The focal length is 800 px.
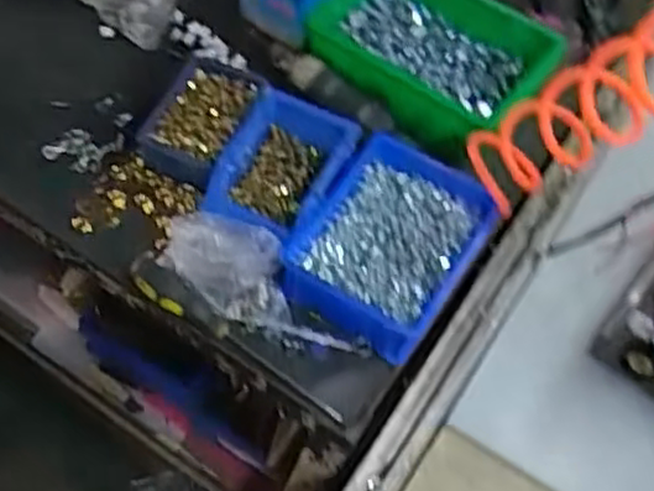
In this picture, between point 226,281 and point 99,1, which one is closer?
point 226,281

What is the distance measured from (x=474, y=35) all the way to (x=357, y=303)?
41.9 cm

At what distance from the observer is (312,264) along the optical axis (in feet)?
2.54

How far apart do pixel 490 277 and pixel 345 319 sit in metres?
0.18

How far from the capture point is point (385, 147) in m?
0.86

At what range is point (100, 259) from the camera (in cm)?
79.5

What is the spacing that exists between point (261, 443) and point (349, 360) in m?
0.31

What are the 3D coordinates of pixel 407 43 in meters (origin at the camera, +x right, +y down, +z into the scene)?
(0.089, -0.238, 1.004)

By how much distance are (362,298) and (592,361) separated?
8.92 inches

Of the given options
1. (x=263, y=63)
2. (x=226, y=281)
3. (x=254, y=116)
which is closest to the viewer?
(x=226, y=281)

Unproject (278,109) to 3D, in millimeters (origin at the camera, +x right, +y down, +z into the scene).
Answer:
(-55, -143, 865)

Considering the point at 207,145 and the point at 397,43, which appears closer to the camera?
the point at 207,145

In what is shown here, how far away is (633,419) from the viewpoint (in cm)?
79.0

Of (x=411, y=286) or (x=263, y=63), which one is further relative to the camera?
(x=263, y=63)

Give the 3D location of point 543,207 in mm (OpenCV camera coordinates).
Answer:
(232, -40, 947)

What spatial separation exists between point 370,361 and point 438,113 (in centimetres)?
32.4

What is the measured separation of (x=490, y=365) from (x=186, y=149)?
37.7cm

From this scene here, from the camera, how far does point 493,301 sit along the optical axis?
2.813 ft

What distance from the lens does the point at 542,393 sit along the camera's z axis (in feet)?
2.67

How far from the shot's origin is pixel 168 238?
32.13 inches

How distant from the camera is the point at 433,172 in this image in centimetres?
85.6

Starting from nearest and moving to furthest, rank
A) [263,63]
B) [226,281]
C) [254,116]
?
[226,281] < [254,116] < [263,63]

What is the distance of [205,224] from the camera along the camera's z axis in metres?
0.81
